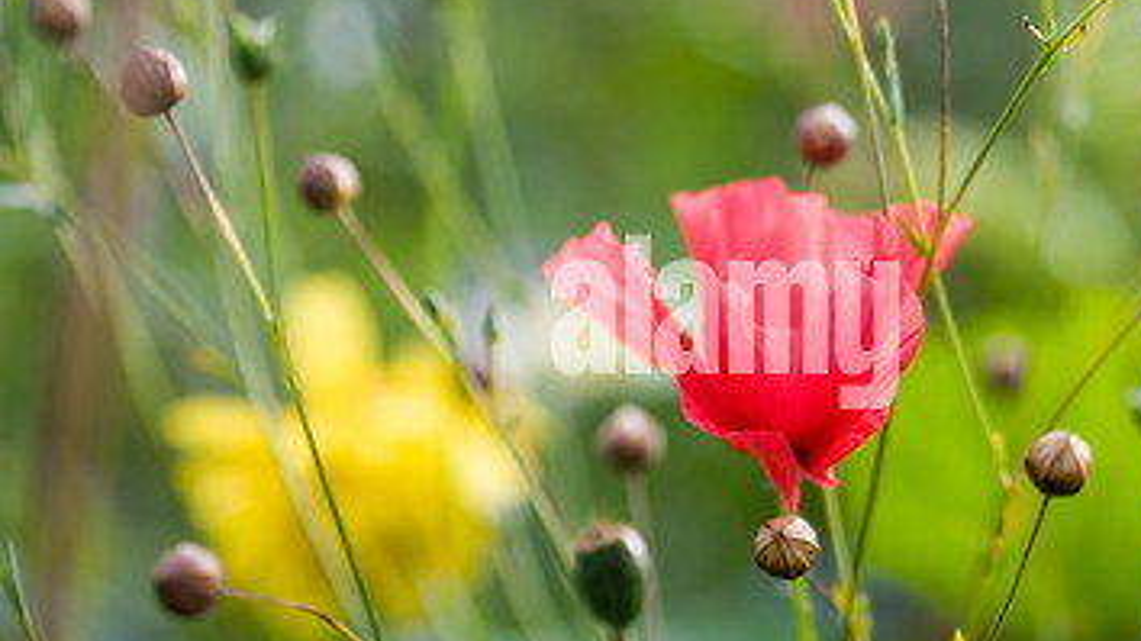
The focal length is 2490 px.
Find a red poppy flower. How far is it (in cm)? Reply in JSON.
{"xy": [771, 317], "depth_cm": 27.9}
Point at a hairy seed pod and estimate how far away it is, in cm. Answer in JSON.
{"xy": [610, 571], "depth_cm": 28.9}
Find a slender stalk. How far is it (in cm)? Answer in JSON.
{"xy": [288, 384], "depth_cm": 28.5}
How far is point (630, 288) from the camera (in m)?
0.279
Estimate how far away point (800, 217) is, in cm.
29.0
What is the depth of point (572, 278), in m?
0.283
